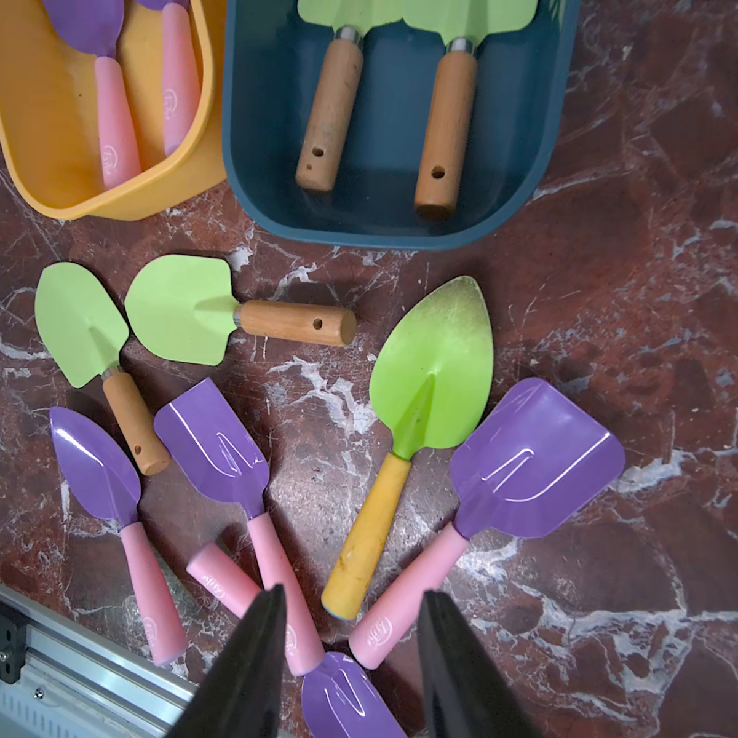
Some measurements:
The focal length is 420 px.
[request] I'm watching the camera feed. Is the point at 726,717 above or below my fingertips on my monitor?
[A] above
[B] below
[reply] B
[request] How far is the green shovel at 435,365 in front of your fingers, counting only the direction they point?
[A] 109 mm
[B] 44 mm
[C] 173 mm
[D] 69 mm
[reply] C
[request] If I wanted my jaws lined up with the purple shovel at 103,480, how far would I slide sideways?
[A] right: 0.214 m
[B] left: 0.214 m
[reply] B
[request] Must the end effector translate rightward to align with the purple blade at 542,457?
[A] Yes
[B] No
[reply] A
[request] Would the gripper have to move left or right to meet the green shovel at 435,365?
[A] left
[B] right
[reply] B
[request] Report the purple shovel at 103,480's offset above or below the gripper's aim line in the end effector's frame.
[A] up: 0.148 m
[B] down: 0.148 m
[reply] B
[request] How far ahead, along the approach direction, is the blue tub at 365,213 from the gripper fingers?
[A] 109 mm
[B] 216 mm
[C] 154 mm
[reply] B
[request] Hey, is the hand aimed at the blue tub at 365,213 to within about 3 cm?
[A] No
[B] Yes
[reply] A
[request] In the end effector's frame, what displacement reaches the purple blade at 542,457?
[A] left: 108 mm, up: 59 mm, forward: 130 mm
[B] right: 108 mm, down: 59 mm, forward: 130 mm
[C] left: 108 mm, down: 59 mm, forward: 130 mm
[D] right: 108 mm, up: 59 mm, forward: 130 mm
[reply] B
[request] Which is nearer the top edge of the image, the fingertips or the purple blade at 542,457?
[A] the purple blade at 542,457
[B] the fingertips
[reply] A
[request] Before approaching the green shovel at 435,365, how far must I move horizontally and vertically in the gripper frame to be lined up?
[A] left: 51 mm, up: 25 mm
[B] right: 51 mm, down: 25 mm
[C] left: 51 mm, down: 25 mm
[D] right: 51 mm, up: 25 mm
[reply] B
